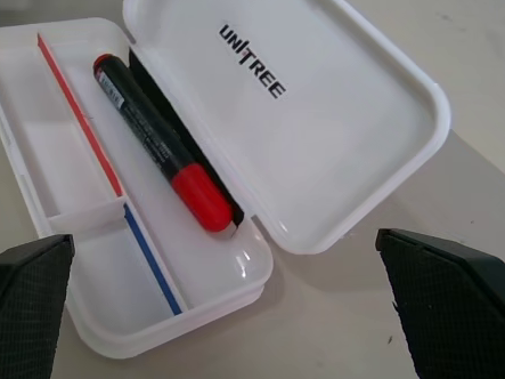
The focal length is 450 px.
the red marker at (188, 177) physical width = 1.5 cm.
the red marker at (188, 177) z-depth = 20.9 cm.
